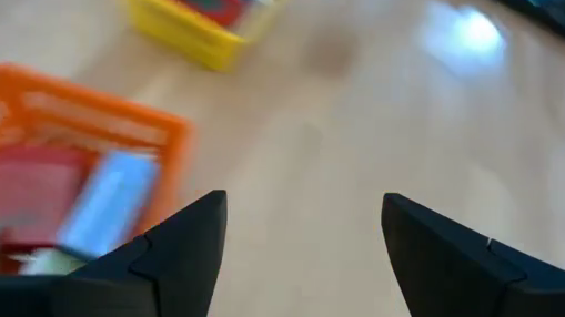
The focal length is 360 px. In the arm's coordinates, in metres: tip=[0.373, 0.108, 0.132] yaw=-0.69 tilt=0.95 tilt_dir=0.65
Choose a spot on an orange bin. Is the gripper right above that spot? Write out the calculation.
Orange bin: at (20, 108)
Where the gripper would land: (218, 289)
Offset right in the picture: about -0.128 m
Offset up in the picture: about 0.085 m
Picture right, in the arm's axes = (cos(yaw), sin(yaw)) = (cos(-0.69), sin(-0.69)) = (0.771, -0.637)
Picture up, in the arm's axes = (-sin(yaw), cos(yaw)) = (0.637, 0.771)
Move = offset right * picture right + offset up * picture up = -0.128 * (0.771, -0.637) + 0.085 * (0.637, 0.771) = (-0.045, 0.147) m
New position = tip + move = (0.373, 0.108) + (-0.045, 0.147) = (0.328, 0.255) m
Distance to move = sqrt((-0.045)^2 + 0.147^2) = 0.154 m
Lined up (within 0.02 m)? 0.154 >= 0.02, so no
